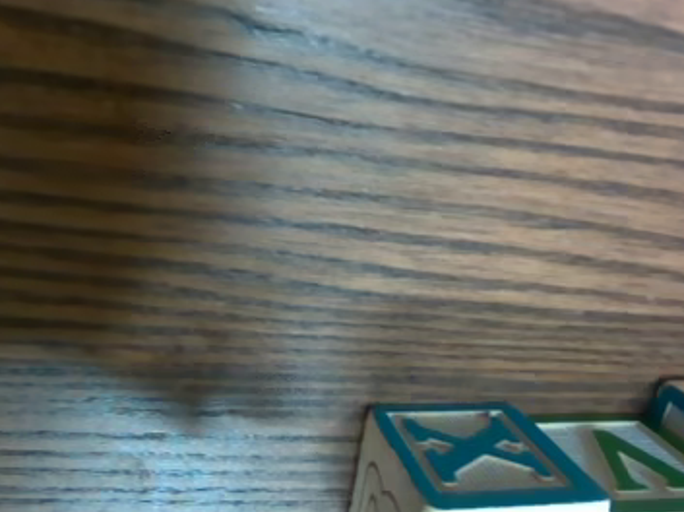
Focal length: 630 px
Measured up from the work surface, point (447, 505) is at 1.1 inches.
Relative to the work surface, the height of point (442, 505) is 1.1 inches.
